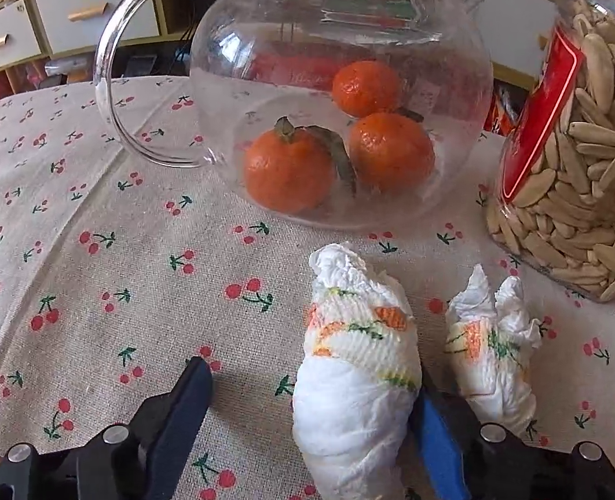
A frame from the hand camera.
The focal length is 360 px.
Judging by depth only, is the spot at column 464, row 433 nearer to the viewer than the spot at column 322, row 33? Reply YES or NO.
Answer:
YES
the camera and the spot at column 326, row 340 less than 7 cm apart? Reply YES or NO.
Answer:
NO
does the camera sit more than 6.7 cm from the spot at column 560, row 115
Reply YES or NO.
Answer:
YES
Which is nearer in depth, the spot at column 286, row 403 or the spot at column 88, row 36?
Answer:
The spot at column 286, row 403
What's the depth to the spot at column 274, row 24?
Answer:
10.4 cm
